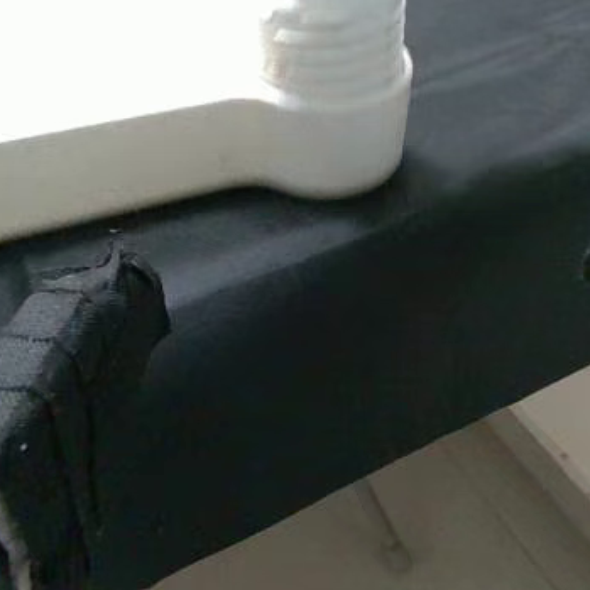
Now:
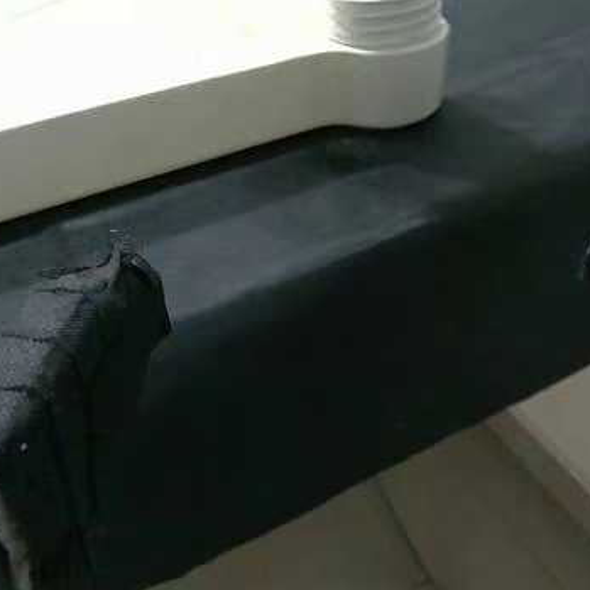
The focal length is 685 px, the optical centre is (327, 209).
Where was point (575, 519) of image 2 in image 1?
[545, 487]
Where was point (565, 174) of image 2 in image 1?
[559, 166]
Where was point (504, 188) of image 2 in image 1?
[494, 180]
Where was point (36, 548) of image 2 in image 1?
on the gripper
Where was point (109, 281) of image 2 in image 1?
on the gripper
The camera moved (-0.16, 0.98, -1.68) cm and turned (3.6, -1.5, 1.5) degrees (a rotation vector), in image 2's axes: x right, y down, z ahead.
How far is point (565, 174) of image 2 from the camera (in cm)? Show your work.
Match in image 1: (559, 166)
Lens distortion: small
Corrected for the turn = (559, 166) rotated by (-3.6, 1.5, -1.5) degrees = (578, 203)
Shift in y = 203 - 174 = 29 px
Pixels from centre = 203 - 209 = -6 px
Depth = (focal length * move down - pixels from centre * move ahead) / shift = (685 * 0.98 - (-6) * (-1.68)) / 29 = (671.3 - 10.08) / 29 = 661.22 / 29 = 22.8 cm
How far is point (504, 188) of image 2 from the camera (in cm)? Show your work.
Match in image 1: (494, 180)
Lens distortion: small
Corrected for the turn = (494, 180) rotated by (-3.6, 1.5, -1.5) degrees = (513, 218)
Shift in y = 218 - 188 = 30 px
Pixels from centre = 218 - 209 = 9 px
Depth = (focal length * move down - pixels from centre * move ahead) / shift = (685 * 0.98 - 9 * (-1.68)) / 30 = (671.3 - (-15.12)) / 30 = 686.42 / 30 = 22.9 cm
